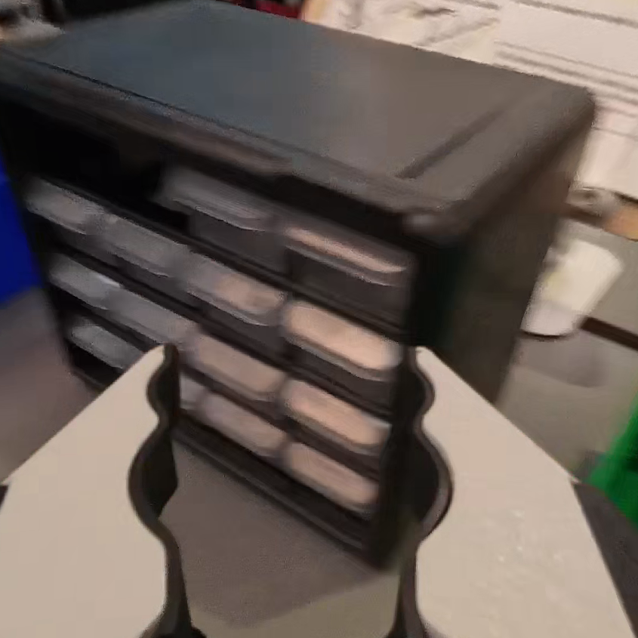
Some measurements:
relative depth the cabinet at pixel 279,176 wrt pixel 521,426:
-0.195 m
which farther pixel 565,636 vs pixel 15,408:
pixel 15,408
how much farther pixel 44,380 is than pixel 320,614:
0.135 m
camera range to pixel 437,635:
0.065 m
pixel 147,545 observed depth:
0.077 m
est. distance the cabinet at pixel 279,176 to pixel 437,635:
0.185 m
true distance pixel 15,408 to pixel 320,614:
0.258 m
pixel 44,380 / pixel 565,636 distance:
0.438 m
